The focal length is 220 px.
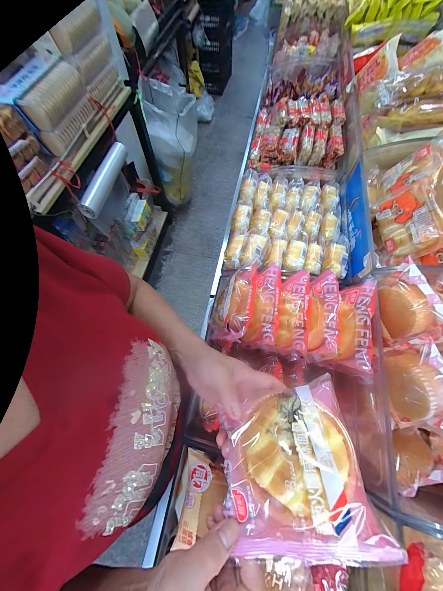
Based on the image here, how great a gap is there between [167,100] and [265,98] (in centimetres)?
76.8

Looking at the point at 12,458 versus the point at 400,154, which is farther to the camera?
the point at 400,154

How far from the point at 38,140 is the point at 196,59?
2.19 meters

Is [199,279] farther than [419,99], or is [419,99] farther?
[199,279]

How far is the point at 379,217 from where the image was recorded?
1.327ft

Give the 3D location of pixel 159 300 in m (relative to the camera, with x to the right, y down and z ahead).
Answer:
(-0.110, 0.009, 0.390)

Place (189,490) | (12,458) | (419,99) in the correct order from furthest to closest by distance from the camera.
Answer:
(419,99)
(189,490)
(12,458)

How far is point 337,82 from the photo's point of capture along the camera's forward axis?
726 millimetres

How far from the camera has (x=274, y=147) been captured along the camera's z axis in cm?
57.6

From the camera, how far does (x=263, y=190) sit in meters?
0.53

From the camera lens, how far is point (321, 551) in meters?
0.17

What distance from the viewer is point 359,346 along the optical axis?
302 mm

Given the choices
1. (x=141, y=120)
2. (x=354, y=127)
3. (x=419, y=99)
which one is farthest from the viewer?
(x=141, y=120)

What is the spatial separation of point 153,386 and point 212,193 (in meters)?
1.82

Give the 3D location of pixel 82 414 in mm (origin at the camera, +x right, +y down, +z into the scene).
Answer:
(-126, 108, 199)

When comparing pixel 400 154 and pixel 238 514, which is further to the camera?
pixel 400 154

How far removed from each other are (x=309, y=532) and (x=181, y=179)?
1671 mm

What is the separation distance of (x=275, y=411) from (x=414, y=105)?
0.59 meters

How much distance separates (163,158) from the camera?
4.406ft

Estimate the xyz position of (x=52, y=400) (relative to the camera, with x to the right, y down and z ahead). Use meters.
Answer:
(-0.142, 0.088, 0.184)

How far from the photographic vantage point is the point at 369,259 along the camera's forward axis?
37.2 cm

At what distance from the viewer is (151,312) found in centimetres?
36.7

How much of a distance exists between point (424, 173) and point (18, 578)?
2.220 ft
